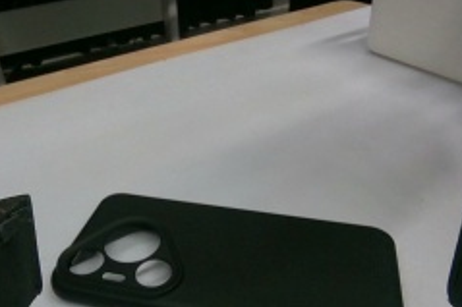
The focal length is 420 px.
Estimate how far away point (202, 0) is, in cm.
235.4
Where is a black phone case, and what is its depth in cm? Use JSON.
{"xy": [285, 280], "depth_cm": 19.8}
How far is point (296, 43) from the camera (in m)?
0.476
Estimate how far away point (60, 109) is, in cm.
36.5
